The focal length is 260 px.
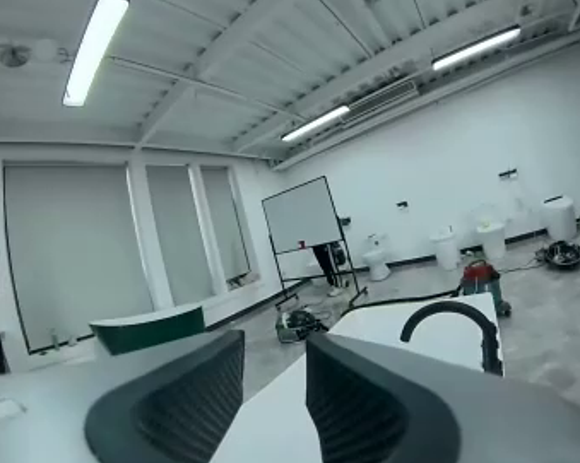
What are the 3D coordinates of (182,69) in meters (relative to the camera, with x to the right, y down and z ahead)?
(-1.135, -1.716, 2.286)

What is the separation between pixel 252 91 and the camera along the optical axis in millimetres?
3125

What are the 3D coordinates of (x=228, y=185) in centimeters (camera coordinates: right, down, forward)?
(-120.3, -89.7, 488.3)

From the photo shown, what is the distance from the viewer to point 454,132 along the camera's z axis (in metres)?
3.88

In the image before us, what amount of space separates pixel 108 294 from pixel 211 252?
67.89 inches

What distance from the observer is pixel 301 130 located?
4004mm

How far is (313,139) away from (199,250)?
3.14 m

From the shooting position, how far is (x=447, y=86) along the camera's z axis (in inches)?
137.10

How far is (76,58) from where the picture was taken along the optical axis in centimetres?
126.1

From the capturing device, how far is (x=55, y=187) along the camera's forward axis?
100.70 inches

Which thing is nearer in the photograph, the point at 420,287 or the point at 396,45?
the point at 396,45

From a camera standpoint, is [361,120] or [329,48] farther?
[361,120]

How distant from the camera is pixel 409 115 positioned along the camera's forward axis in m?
4.24

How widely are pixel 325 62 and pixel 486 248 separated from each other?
3541 mm

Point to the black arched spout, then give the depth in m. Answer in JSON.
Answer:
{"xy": [445, 304], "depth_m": 0.519}

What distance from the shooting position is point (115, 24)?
1143 millimetres

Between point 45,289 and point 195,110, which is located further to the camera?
point 195,110

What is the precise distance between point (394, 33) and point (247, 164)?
3.62 metres
